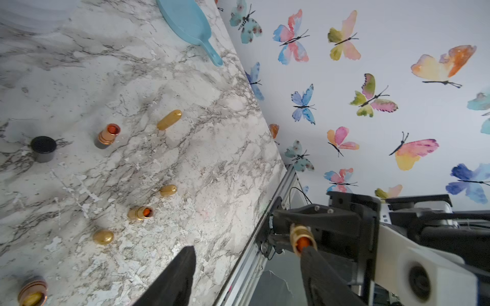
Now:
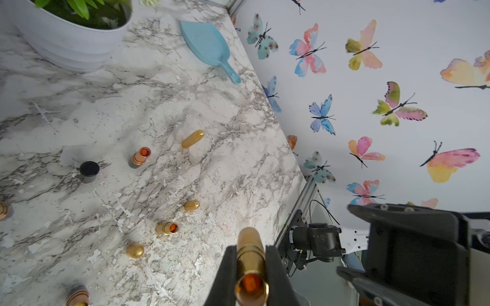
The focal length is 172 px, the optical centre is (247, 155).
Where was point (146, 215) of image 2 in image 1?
[117, 199]
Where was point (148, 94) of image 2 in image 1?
[117, 68]
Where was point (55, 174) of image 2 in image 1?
[1, 151]
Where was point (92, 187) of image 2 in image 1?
[49, 168]
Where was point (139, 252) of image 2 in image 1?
[108, 238]
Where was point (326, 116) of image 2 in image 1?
[307, 106]
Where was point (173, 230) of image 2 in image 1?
[147, 215]
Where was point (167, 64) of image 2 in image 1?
[139, 37]
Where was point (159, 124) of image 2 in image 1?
[131, 102]
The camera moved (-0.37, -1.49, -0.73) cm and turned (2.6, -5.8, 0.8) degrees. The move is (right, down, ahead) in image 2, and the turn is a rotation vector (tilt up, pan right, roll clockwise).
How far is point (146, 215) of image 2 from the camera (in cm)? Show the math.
In image 1: (117, 199)
Lens distortion: small
With the camera's turn undone = (117, 199) rotated by (-2.6, 5.8, -0.8) degrees = (142, 206)
Disparity in y = 206 − 215 = -9 px, too small to triangulate
Estimated depth ≈ 29.6 cm
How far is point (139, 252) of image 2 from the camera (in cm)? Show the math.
In image 1: (108, 238)
Lens distortion: small, but non-square pixels can throw off triangulation
Estimated depth ≈ 24.9 cm
